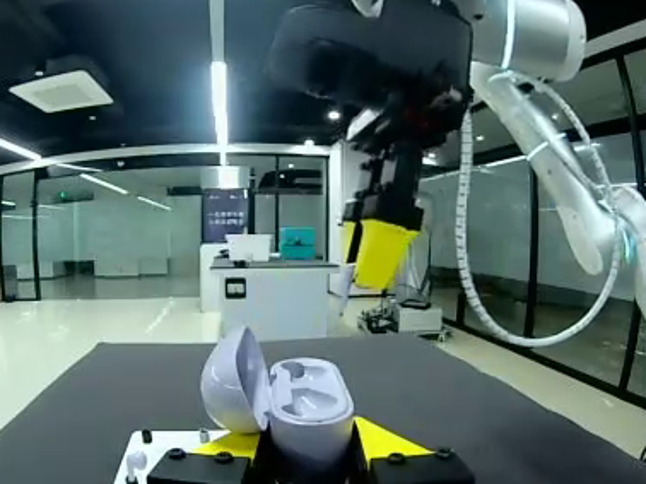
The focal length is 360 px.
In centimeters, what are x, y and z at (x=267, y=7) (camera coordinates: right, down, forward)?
(-42.8, -187.4, 239.7)

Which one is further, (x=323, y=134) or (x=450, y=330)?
(x=323, y=134)

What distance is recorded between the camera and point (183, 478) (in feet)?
0.209

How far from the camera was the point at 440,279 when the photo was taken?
3849 mm

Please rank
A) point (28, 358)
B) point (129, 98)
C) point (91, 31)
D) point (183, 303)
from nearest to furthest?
point (28, 358) < point (91, 31) < point (129, 98) < point (183, 303)

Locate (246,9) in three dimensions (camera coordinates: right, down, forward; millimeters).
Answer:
(-589, -1872, 2393)

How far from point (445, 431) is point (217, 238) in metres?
4.188

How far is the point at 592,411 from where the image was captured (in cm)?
139.4

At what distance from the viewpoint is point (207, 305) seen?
3.896 m

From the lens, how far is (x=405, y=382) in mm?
482

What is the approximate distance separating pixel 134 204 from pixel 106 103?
180.0cm

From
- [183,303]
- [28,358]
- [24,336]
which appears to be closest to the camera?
[28,358]

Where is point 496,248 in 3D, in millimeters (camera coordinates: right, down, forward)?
(1602, 29, 3067)

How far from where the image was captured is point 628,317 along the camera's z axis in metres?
1.700

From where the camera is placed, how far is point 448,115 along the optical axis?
0.177m

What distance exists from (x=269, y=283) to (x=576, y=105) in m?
3.013

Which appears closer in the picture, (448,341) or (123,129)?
(448,341)

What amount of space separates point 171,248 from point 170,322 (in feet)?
5.674

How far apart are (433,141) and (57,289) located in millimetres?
5772

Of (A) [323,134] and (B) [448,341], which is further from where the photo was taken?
(A) [323,134]

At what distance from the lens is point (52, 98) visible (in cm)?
272.4

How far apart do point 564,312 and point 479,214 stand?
1383 millimetres

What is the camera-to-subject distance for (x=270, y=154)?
202.25 inches
